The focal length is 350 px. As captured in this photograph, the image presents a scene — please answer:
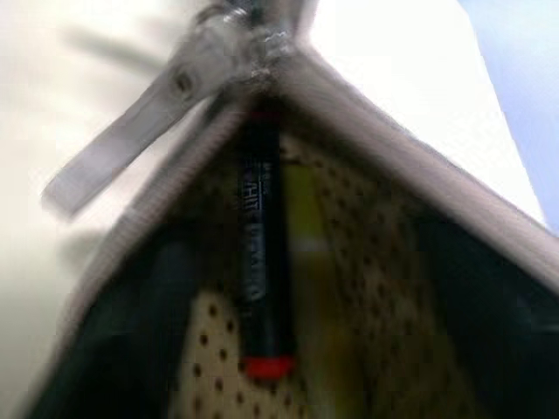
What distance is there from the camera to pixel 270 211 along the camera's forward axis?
0.411ft

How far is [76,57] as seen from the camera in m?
0.145

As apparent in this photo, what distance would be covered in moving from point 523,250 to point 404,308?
6.9 centimetres

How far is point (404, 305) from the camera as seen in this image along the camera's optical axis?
0.410 ft

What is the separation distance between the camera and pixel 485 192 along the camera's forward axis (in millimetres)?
65

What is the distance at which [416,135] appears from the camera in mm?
67

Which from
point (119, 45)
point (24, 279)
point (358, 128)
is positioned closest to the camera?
point (358, 128)

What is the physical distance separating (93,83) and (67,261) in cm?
7.8

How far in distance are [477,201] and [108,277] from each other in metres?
0.072

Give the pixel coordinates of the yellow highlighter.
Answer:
[305,228]

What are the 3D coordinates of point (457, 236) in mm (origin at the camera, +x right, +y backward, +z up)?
(36, -67, -5)

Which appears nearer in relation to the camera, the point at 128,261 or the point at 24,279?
the point at 128,261

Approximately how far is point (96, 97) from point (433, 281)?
0.471ft

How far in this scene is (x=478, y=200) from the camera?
64 millimetres

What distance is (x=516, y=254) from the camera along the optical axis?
0.206 feet

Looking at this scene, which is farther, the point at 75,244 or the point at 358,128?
the point at 75,244

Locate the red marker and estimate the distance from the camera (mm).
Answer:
[260,263], 120 mm

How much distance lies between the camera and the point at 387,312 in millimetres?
128

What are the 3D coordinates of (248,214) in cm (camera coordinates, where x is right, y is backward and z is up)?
(-1.0, -12.3, -0.2)
